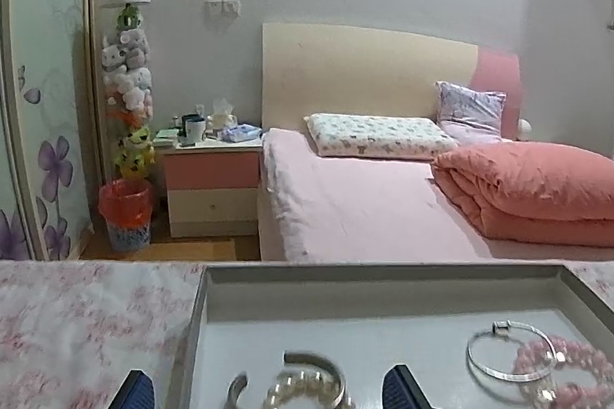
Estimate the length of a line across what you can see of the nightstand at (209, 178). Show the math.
True span ≈ 45.7 cm
Endpoints: (208, 140), (212, 235)
Span in pixels = √((212 − 208)² + (235 − 140)²) = 95 px
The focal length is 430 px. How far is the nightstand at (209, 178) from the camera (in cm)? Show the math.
Depth = focal length × true span / span in pixels = 430 × 45.7 / 95 = 206.9 cm
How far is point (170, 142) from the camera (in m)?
1.835
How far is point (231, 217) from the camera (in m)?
2.021
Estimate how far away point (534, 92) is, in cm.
208.8
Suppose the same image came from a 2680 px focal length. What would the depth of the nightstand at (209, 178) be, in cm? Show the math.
Depth = focal length × true span / span in pixels = 2680 × 45.7 / 95 = 1289.2 cm
